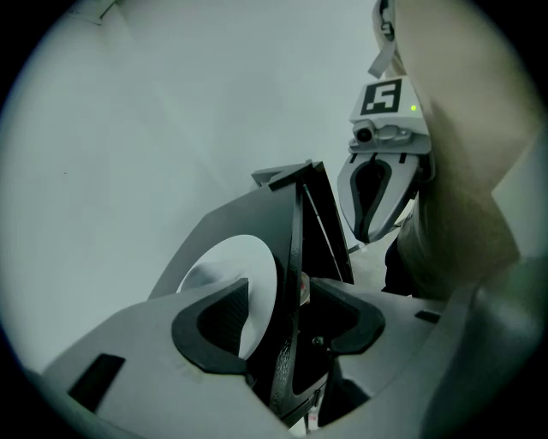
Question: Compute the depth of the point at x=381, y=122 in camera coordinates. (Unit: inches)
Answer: about 4.2 inches

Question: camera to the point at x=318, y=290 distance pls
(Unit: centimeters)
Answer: about 8.1 centimeters

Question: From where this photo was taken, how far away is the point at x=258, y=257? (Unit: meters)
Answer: about 0.113 meters

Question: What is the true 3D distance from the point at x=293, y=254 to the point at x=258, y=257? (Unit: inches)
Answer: about 1.2 inches

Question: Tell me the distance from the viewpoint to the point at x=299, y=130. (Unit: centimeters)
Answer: about 51.4 centimeters

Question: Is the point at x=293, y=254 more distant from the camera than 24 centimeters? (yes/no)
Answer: no

